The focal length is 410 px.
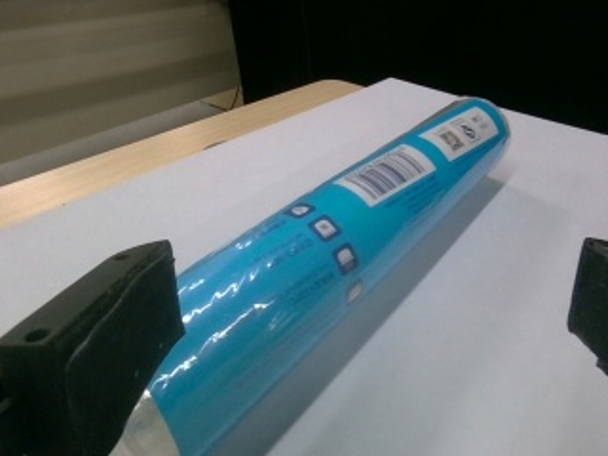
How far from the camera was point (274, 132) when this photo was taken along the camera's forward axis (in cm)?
38.6

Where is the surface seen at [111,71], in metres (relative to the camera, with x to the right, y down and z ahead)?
(-0.632, -0.516, 1.399)

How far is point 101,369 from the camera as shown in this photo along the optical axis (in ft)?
0.215

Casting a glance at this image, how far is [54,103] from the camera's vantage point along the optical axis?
131.5cm

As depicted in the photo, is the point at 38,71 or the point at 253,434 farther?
the point at 38,71

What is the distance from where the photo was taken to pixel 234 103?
1.722 meters

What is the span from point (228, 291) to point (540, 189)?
263mm

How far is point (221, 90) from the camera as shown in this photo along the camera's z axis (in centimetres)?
174.8

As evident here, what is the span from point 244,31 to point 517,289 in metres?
1.260

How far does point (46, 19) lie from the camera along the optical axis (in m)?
1.221

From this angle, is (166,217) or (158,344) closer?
(158,344)

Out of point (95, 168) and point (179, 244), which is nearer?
point (179, 244)

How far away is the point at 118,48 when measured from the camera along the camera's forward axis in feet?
4.551

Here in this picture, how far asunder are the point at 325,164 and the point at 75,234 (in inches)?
7.25

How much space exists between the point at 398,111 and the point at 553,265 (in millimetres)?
243

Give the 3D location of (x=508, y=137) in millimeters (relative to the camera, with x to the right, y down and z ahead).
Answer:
(148, -65, 287)

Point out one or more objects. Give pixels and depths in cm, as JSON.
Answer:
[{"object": "roll", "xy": [329, 247], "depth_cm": 17.3}]

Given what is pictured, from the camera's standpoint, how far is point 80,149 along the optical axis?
1.400 m
